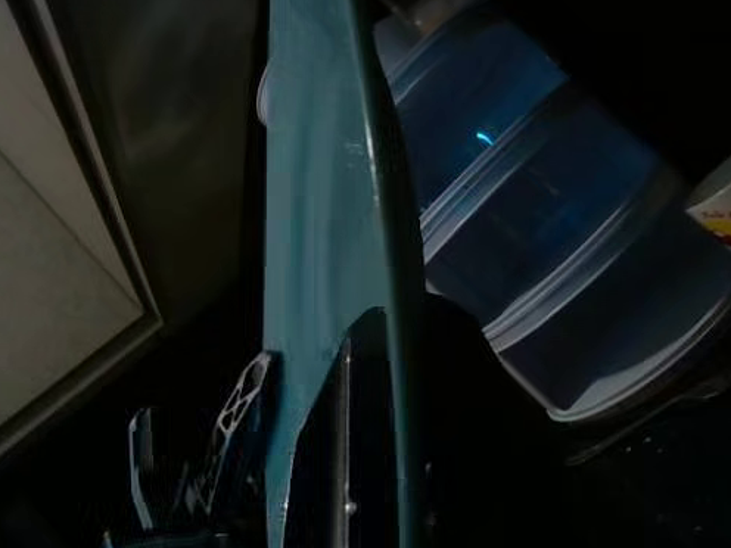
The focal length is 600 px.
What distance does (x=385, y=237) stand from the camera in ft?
0.255

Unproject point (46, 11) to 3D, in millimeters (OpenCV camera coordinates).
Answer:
(-315, -259, 575)

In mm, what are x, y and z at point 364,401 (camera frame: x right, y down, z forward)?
(0, 15, 73)

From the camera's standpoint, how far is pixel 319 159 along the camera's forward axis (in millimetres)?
155

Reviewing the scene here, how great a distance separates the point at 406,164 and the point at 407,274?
16mm

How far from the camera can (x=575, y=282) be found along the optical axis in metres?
0.497

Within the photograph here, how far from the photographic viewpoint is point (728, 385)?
467 mm

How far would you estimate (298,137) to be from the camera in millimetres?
176

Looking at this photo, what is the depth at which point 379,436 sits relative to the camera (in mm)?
70

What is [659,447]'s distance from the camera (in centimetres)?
46.9

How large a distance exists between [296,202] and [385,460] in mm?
129

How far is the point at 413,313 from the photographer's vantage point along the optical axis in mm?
75

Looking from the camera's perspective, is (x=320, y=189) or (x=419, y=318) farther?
(x=320, y=189)

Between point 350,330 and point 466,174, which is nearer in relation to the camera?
point 350,330

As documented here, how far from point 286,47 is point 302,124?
2.3 cm

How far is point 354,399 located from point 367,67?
0.045m

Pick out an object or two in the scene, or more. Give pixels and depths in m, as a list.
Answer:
- plate [310, 184]: 0.169 m

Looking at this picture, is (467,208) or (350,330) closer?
(350,330)
